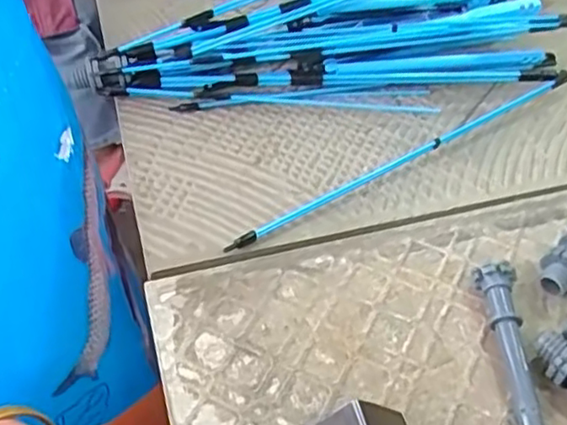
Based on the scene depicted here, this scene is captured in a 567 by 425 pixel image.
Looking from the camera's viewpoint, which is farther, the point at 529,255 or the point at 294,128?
the point at 294,128

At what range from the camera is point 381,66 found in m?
0.435

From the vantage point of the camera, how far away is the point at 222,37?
41.1 centimetres

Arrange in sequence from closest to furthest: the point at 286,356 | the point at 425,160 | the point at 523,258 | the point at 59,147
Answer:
1. the point at 286,356
2. the point at 523,258
3. the point at 425,160
4. the point at 59,147

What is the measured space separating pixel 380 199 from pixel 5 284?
0.259m

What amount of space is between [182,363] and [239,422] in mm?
39

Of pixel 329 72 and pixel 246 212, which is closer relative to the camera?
pixel 246 212

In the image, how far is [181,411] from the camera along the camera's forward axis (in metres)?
0.298

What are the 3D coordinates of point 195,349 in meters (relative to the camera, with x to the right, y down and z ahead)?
(-0.042, 0.065, 0.318)

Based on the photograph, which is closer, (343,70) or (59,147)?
(343,70)

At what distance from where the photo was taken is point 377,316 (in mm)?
333

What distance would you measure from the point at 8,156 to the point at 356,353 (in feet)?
0.919

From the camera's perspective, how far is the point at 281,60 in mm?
428

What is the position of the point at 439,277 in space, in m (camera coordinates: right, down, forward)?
(0.081, 0.034, 0.350)

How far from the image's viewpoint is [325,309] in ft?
1.102

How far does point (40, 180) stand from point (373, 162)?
25.3cm

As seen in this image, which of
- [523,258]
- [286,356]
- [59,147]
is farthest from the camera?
[59,147]

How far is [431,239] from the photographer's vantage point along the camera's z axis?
366mm

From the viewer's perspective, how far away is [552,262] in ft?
1.103

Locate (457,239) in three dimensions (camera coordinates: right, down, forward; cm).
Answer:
(9.5, 1.5, 36.7)

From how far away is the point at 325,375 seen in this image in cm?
31.1

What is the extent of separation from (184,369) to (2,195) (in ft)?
0.704

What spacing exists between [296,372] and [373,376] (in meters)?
0.035
